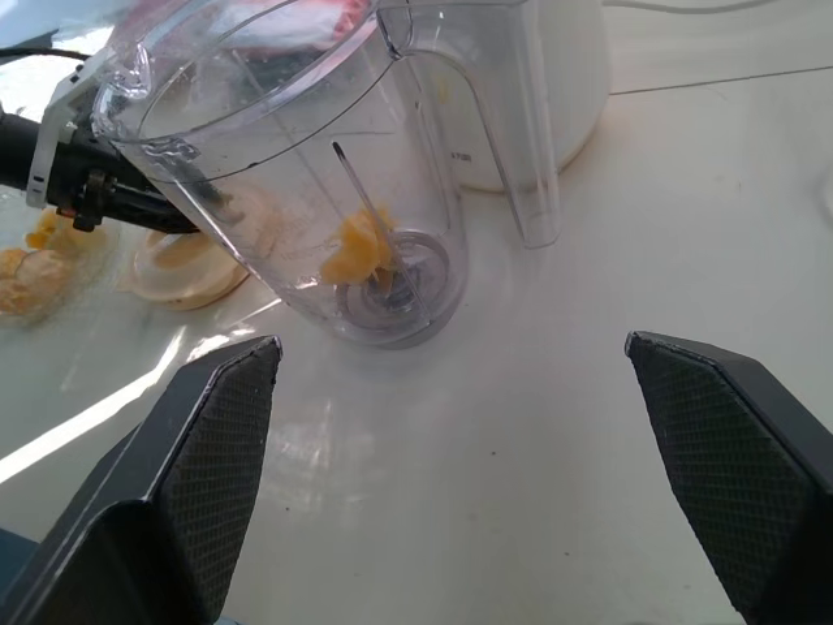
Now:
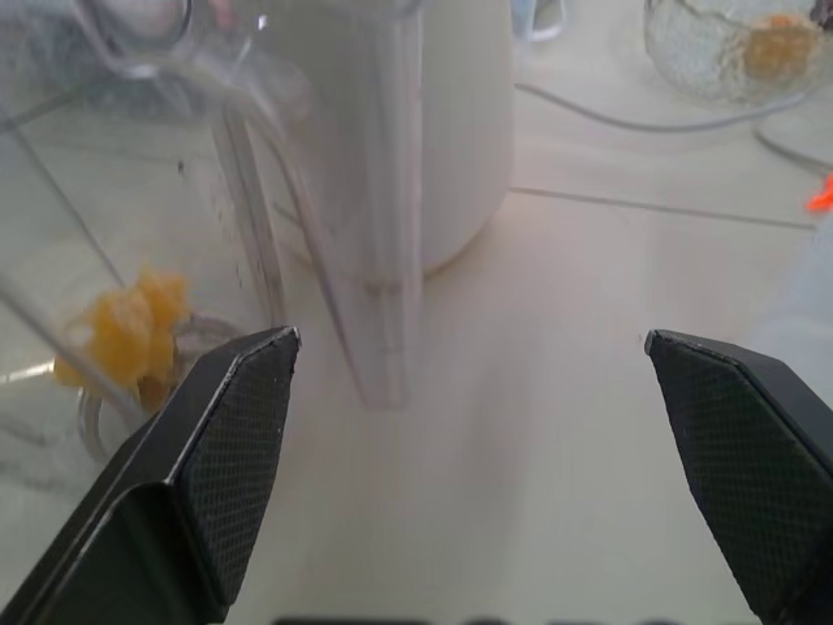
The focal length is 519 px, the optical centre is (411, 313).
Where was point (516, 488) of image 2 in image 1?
[655, 302]
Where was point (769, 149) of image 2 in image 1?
out of view
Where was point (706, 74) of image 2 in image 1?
out of view
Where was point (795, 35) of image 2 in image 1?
out of view
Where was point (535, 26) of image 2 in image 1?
out of view
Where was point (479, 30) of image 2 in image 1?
out of view
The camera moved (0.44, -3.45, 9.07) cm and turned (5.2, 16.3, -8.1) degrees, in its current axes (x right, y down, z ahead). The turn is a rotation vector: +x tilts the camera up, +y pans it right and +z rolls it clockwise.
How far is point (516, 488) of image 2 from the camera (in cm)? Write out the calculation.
Same point in image 1: (655, 302)
Lens distortion: small
With the camera's turn undone = (655, 302) rotated by (-5.2, -16.3, 8.1) degrees = (489, 370)
Shift in y = 370 − 488 = -118 px
Pixels from centre = 370 − 313 = 57 px
Depth = (focal length × move down − pixels from centre × move ahead) ÷ shift = (519 × (-3.45) − 57 × 9.07) ÷ (-118) = (-1790.55 − 516.99) ÷ (-118) = -2307.54 ÷ (-118) = 19.6 cm
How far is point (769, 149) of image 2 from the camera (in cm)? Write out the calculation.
Same point in image 1: out of view, so can't triangulate
Depth by eye ≈ 33.9 cm
